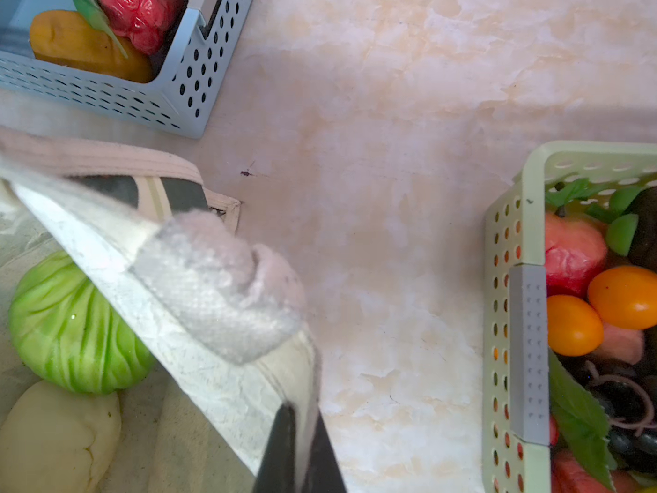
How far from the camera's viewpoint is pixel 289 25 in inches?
11.92

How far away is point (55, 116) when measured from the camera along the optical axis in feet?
0.960

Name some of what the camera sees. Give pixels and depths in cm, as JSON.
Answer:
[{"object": "pale cream food", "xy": [55, 451], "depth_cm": 17.2}]

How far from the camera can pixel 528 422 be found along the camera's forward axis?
0.159 m

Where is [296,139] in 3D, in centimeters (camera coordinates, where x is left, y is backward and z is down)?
(3.0, -28.0, -9.0)

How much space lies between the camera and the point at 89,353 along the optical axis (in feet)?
0.570

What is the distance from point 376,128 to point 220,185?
14.5cm

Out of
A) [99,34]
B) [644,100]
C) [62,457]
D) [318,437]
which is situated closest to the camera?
[318,437]

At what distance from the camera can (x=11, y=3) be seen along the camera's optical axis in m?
0.310

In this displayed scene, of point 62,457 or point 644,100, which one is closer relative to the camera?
point 62,457

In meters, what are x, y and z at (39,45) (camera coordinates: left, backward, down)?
(0.228, -0.223, -0.148)

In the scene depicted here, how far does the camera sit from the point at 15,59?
210 millimetres

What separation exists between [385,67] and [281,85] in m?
0.096

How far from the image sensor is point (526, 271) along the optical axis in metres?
0.172

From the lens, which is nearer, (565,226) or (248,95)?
(565,226)

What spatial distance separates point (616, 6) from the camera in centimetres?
29.2

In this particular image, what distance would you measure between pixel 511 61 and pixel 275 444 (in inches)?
13.13

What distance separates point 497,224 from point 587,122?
0.124m
